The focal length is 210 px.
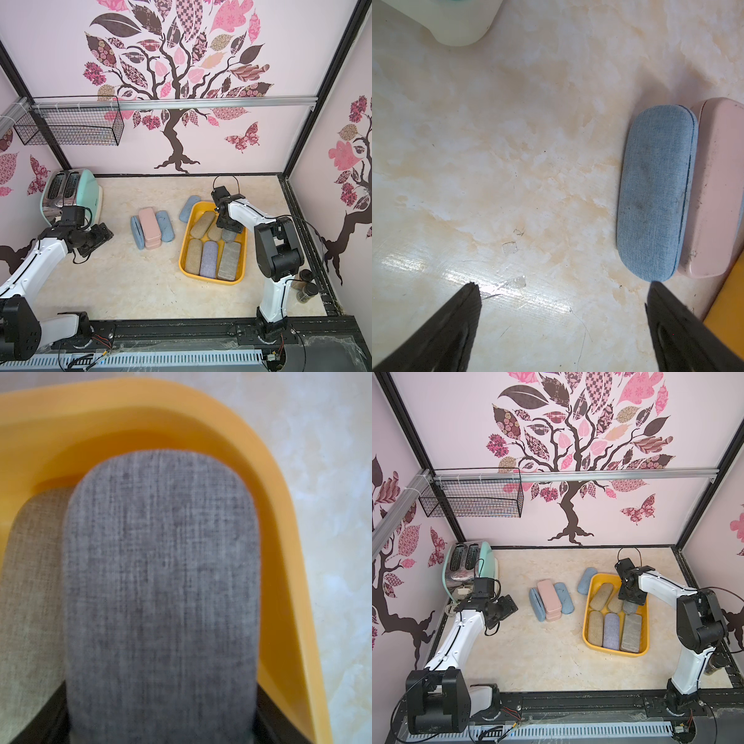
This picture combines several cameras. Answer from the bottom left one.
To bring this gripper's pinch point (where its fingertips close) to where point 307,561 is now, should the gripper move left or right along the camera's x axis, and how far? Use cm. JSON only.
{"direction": "right", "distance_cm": 10.1}

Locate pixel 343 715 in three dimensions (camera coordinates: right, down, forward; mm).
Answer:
(128, 121, 193)

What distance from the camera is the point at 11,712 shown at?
3.41 inches

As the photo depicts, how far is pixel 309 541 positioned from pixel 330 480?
0.044m

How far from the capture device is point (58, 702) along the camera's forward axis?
0.068 metres

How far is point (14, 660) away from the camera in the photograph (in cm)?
8.6

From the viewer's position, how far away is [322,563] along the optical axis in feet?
0.566

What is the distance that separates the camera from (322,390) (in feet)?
0.518

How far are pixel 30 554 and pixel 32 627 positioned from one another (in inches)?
1.23

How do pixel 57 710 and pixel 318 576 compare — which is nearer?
pixel 57 710

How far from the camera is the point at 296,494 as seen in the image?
0.161 meters

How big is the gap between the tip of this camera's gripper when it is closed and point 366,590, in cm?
18.0

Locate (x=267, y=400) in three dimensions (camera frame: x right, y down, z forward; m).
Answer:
(0.055, -0.100, 0.148)

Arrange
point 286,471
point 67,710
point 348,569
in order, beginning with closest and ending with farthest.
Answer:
point 67,710 → point 286,471 → point 348,569

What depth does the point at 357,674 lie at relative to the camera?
0.192 meters

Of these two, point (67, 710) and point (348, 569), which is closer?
point (67, 710)

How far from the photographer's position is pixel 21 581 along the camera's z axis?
8.6 centimetres

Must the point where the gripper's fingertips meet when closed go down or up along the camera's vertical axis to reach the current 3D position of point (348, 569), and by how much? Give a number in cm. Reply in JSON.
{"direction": "up", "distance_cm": 4.1}

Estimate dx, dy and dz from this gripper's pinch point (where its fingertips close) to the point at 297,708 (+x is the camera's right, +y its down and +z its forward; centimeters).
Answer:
(6.4, 1.9, 1.4)

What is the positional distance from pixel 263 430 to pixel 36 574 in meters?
0.162

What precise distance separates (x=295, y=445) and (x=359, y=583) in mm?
112

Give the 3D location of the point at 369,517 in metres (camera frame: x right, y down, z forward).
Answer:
(0.139, -0.029, 0.179)

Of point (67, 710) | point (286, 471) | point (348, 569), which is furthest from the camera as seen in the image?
point (348, 569)

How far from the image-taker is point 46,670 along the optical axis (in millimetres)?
89

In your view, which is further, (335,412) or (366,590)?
(366,590)

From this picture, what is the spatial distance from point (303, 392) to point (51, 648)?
215 millimetres

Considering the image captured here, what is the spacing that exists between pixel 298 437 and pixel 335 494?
49mm
